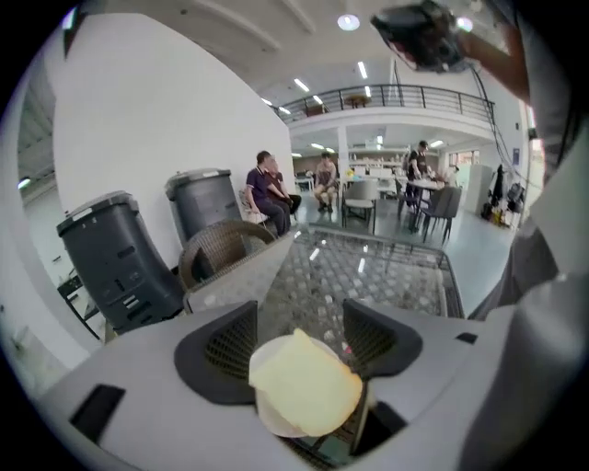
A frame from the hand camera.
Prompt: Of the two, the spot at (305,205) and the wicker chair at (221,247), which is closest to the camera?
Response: The wicker chair at (221,247).

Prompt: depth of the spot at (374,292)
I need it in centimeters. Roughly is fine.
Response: 32 cm.

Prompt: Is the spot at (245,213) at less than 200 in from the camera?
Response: Yes.

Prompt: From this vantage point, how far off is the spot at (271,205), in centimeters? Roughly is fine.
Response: 194 cm.

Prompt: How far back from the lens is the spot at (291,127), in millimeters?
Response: 4313 mm.

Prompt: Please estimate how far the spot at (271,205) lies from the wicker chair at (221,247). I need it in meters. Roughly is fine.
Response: 1.22 m.

